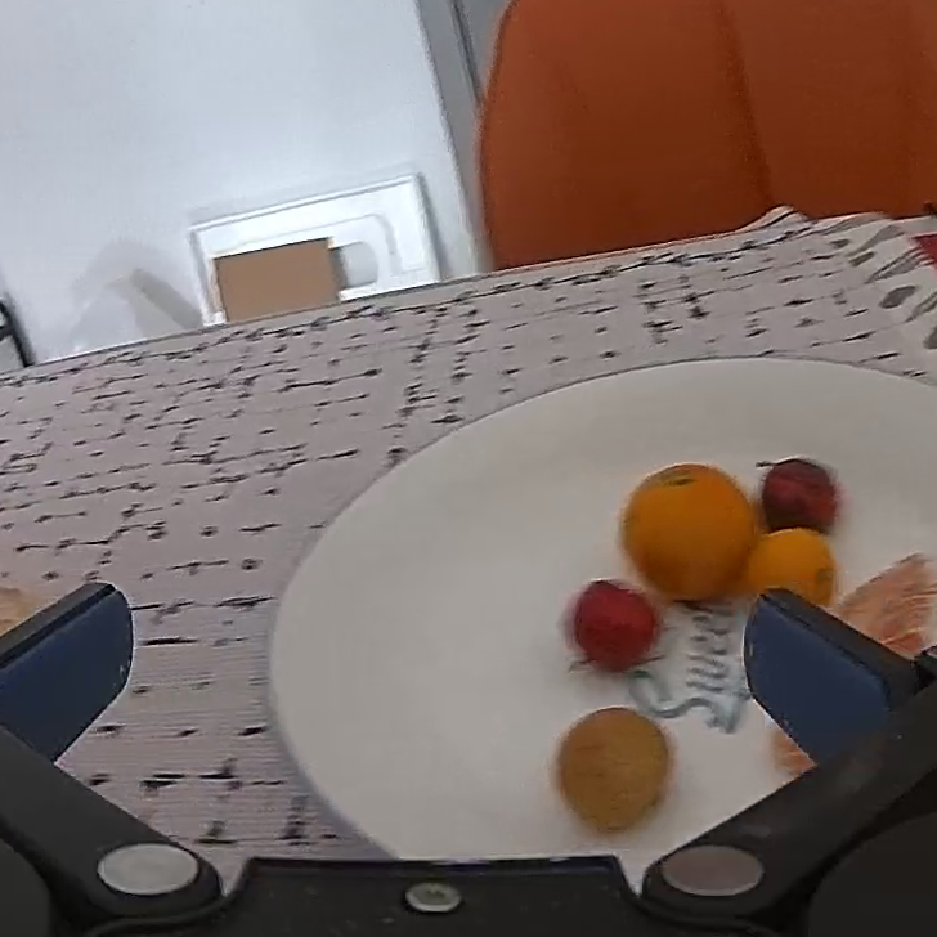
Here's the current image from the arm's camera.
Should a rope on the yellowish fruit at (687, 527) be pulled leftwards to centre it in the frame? Yes.
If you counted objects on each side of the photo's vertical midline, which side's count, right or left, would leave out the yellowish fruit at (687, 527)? Left.
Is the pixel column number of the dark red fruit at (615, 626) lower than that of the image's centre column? No.
